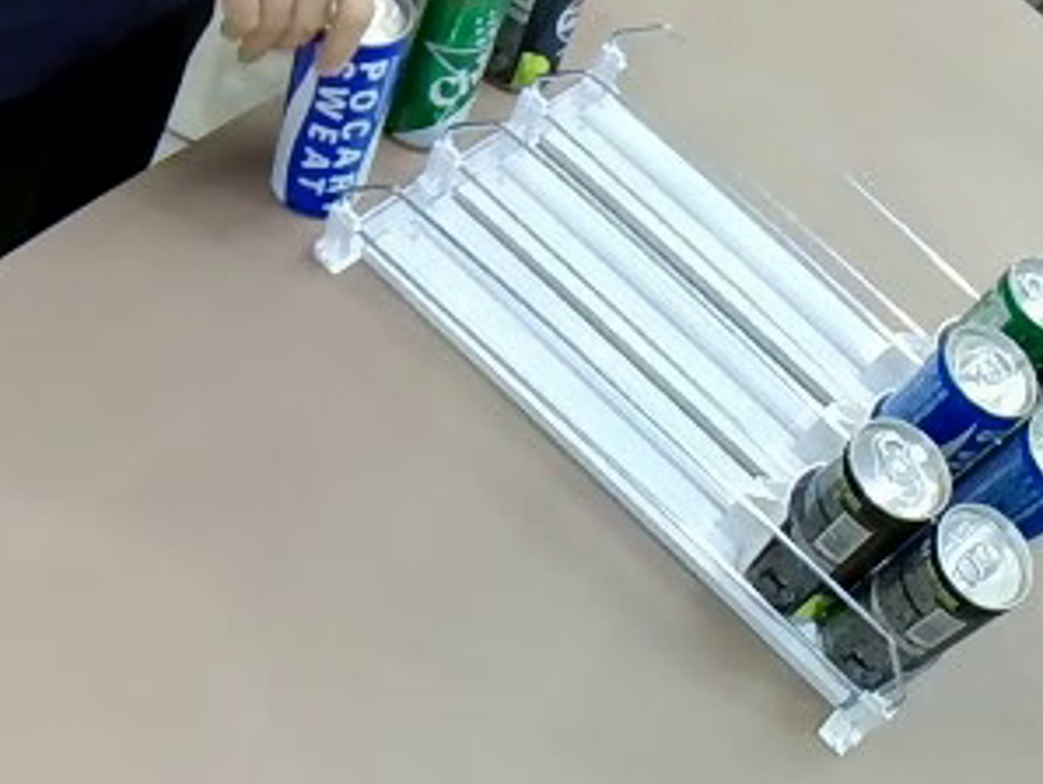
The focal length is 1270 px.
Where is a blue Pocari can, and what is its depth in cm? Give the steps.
Position in the image: (971, 393)
Edge pixels: (926, 361), (1006, 429)
Apparent span = √((1006 - 926)² + (429 - 361)²) = 105 px
Real span ≈ 4.9 cm
Distance from the camera = focal length × real span / apparent span = 1270 × 4.9 / 105 = 59.3 cm
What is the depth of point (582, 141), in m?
0.73
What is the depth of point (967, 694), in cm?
67.2
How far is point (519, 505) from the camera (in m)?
0.62
